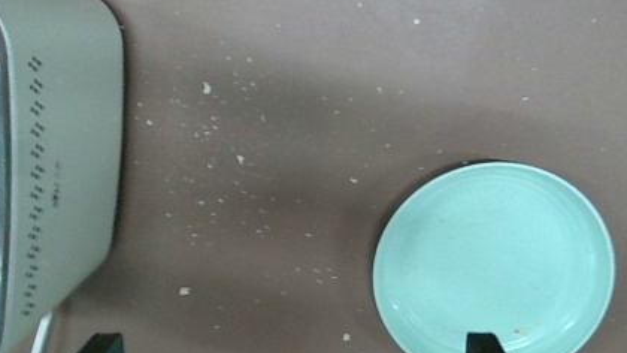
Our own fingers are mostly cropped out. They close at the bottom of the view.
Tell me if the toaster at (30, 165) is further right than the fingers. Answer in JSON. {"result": false}
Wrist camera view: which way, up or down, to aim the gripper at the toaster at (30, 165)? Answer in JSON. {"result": "up"}
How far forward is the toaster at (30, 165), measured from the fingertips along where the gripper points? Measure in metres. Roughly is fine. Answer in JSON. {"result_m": 0.18}
